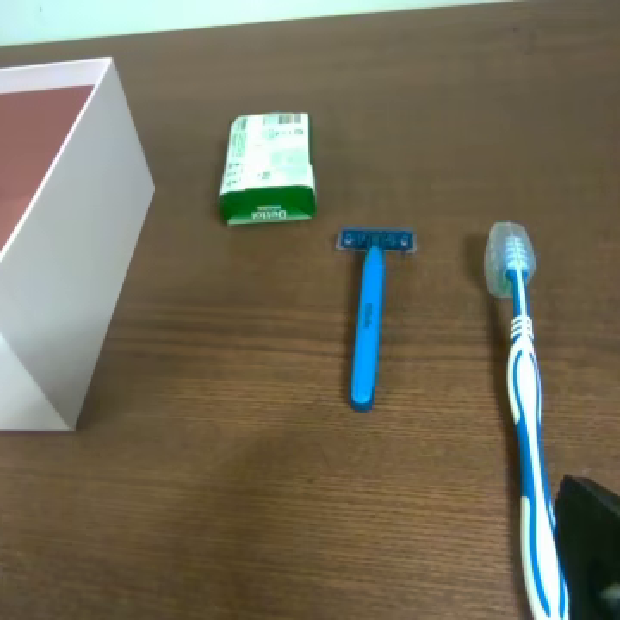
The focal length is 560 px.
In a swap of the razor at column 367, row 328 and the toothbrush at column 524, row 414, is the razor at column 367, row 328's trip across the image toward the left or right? Right.
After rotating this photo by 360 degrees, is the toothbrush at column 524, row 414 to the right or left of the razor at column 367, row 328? Right.
